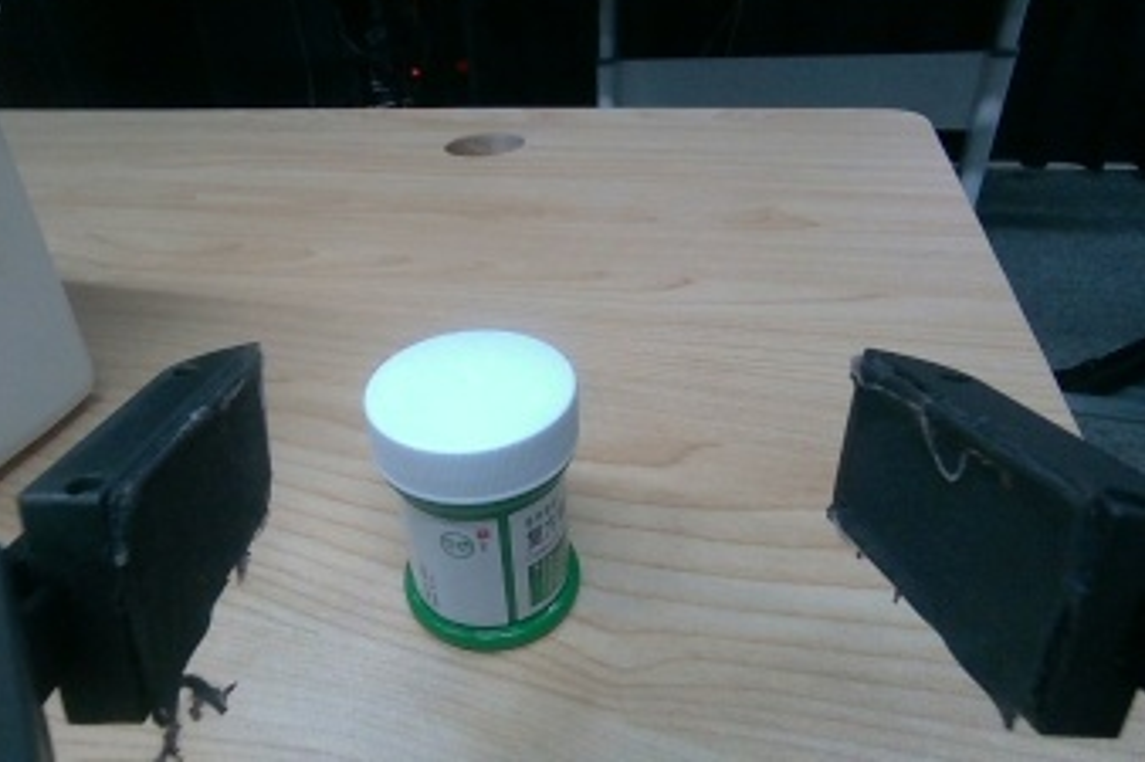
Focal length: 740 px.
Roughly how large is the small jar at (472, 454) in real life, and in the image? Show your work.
Real span ≈ 6.5 cm
Opposite edges: (472, 333), (472, 648)
Span in pixels = 648 − 333 = 315 px
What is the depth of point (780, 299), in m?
0.266
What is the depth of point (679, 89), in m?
1.333
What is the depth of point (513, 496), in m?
0.132
